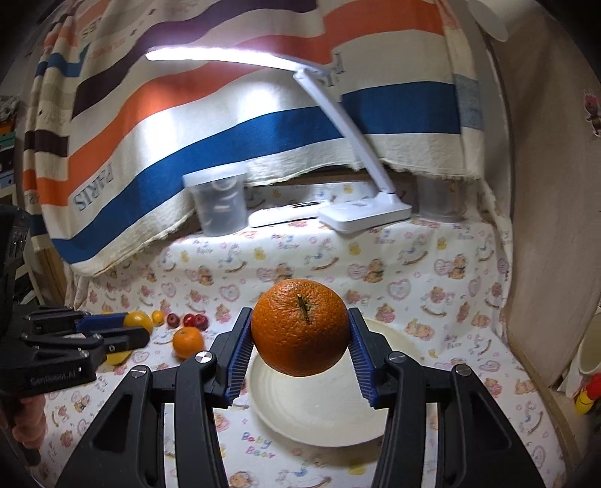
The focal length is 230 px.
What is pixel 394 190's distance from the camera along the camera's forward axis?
32.1 cm

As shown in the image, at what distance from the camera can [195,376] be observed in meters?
0.063

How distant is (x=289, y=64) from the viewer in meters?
0.213

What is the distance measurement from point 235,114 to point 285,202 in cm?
18.4

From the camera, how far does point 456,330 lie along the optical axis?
0.929 ft

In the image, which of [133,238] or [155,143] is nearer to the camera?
[155,143]

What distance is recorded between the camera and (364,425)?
17.2 centimetres

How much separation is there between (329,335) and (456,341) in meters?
0.320

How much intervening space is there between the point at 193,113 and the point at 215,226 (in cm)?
21.2

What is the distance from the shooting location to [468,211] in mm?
316

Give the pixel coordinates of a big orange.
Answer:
[300,332]

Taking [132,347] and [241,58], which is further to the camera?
[241,58]

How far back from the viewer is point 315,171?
0.394 metres

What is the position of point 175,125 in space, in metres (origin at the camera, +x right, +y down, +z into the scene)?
(-0.207, -0.211, 0.296)

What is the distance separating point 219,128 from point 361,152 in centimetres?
24.7

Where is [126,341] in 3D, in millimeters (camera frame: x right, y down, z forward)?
(-127, 64, 124)

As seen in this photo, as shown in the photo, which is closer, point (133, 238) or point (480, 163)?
point (480, 163)

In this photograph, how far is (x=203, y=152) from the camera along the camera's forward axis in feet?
1.182
